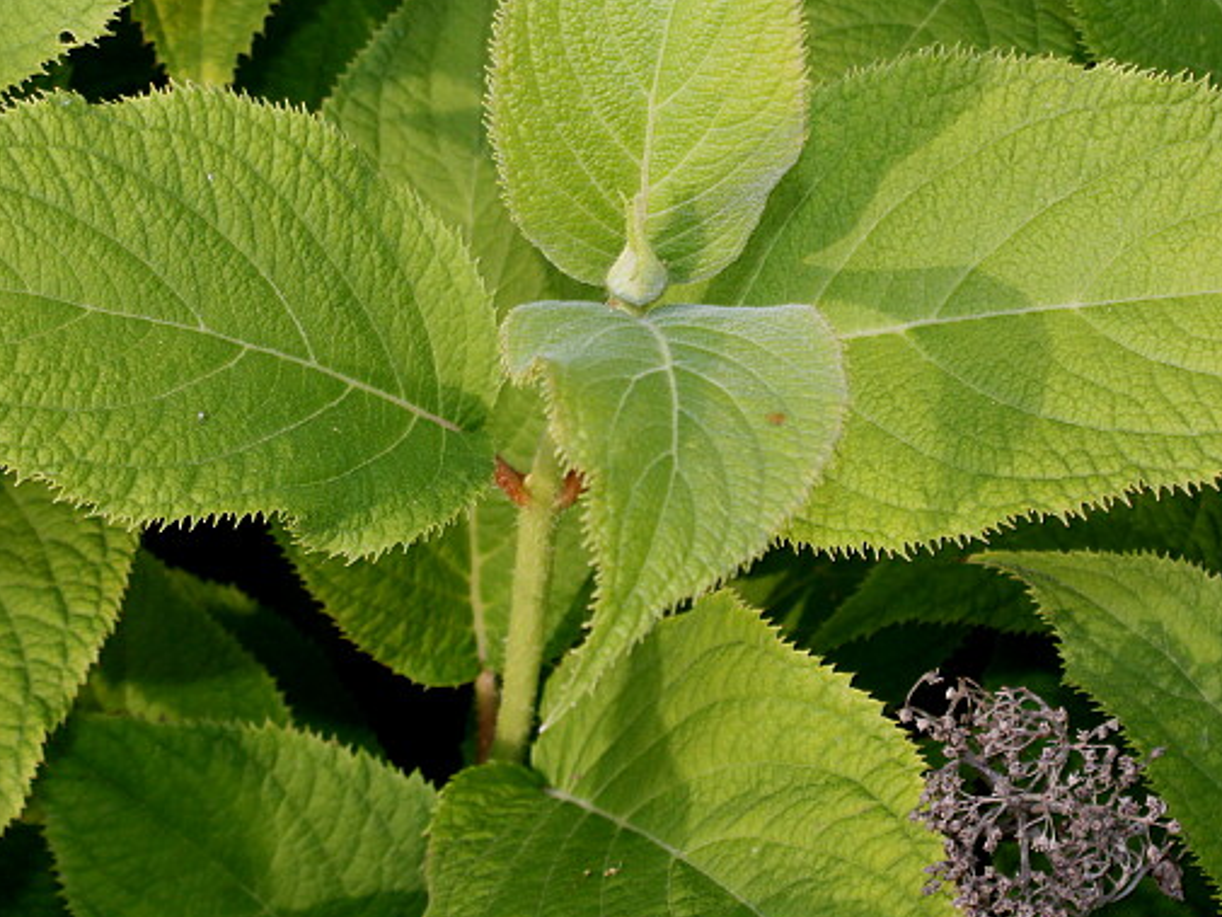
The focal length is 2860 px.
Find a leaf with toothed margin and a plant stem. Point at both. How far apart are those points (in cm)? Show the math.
Leaf with toothed margin: pixel (1099, 286), depth ≈ 49.8 cm
Plant stem: pixel (528, 608), depth ≈ 53.5 cm
Gap across the image ≈ 11.8 cm
Depth gap = 53.5 − 49.8 = 3.7 cm
Distance = √(gap across the image² + depth gap²) = √(11.8² + 3.7²) = 12.4 cm
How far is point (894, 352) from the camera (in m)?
0.51
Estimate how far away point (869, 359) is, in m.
0.51
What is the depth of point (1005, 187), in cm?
50.7
